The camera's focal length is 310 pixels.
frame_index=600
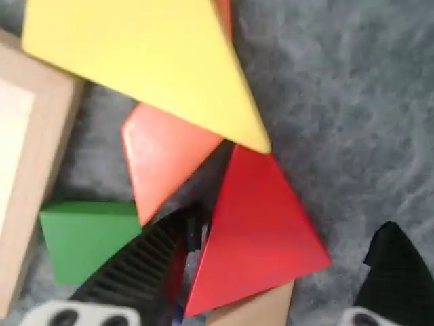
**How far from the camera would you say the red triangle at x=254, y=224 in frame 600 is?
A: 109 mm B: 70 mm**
A

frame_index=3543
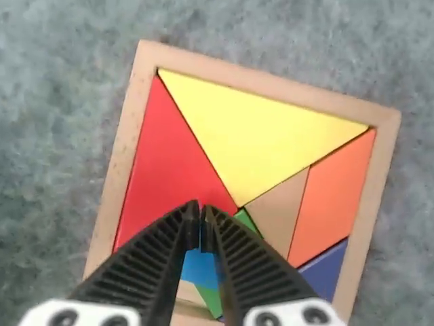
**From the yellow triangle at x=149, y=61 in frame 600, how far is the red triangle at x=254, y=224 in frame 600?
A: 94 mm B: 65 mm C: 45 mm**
B

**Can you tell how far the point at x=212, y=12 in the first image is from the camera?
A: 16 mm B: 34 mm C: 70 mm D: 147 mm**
C

